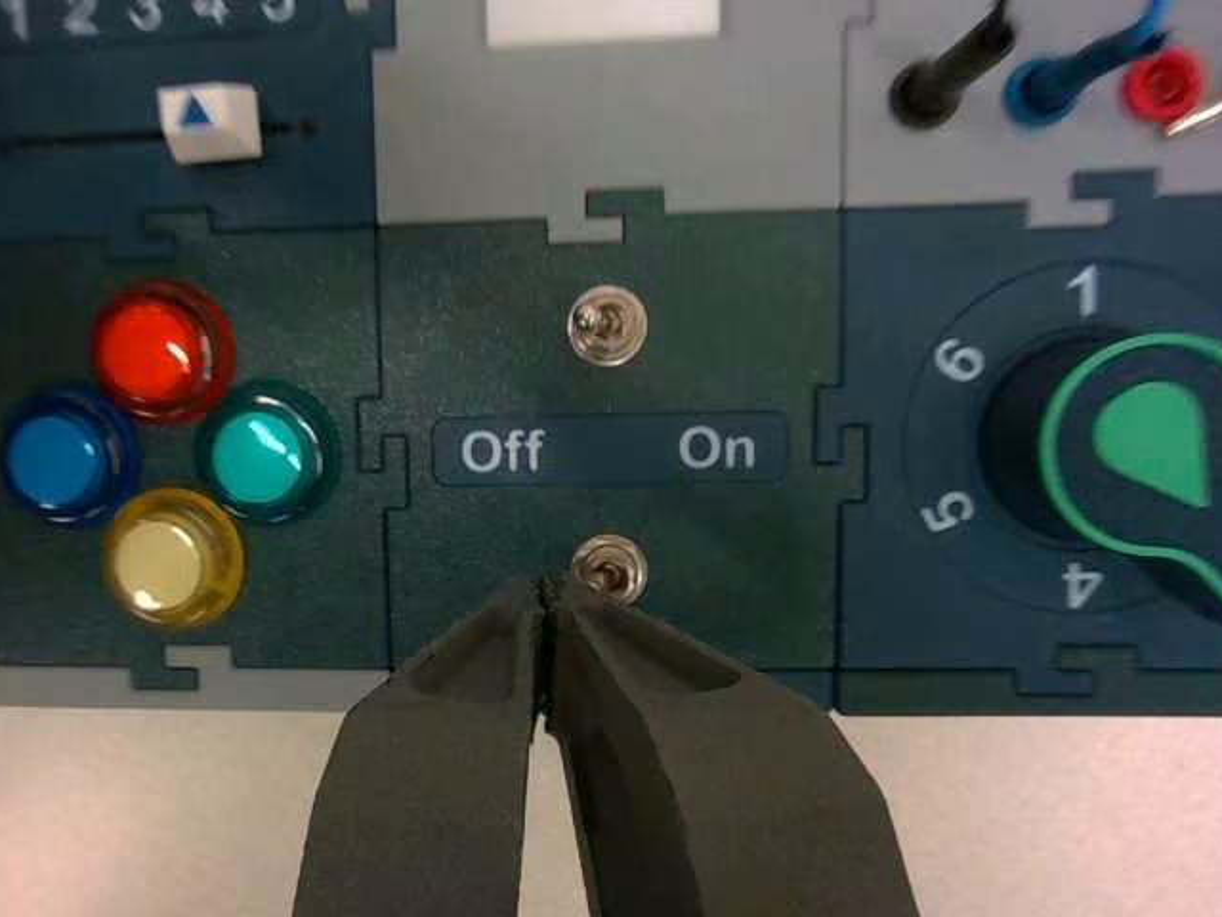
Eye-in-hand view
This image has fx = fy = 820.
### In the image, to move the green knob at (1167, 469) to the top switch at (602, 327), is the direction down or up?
Up.

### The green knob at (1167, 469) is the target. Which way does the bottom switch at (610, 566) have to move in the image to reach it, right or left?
Right.

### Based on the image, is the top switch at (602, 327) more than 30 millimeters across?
No.

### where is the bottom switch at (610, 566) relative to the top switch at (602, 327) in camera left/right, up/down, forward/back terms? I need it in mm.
Right 2 millimeters; down 51 millimeters; forward 3 millimeters.

